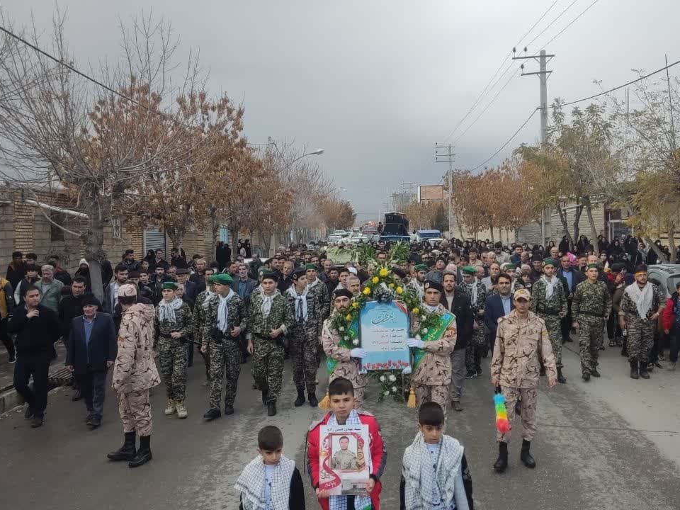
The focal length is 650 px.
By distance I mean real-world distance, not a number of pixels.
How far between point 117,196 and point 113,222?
16.4 ft

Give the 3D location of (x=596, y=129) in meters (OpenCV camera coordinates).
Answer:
(9.21, -4.48, 23.03)

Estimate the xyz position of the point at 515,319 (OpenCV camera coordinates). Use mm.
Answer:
(1792, 662, 6590)

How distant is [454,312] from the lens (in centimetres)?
879

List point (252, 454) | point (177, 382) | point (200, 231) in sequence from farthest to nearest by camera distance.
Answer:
point (200, 231), point (177, 382), point (252, 454)

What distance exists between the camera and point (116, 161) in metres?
12.4

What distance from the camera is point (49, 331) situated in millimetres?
8496

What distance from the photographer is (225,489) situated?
604cm

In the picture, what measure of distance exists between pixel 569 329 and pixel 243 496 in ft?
36.5

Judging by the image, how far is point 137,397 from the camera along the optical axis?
6821mm

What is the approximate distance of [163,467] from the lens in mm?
6708

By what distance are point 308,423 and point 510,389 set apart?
106 inches

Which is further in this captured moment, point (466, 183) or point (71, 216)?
point (466, 183)

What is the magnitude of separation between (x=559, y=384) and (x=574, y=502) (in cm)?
442

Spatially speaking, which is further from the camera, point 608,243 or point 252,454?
point 608,243

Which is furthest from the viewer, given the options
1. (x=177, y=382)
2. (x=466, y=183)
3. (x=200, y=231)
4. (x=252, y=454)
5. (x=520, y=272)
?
(x=466, y=183)

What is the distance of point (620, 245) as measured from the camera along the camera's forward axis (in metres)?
24.7

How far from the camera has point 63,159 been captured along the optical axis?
468 inches

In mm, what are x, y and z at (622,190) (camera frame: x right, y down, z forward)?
(9411, -2131, 21320)

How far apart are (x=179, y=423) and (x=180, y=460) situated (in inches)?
58.5

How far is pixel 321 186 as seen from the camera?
180 feet

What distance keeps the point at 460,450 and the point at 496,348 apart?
2.74 meters

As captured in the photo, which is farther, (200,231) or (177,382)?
(200,231)
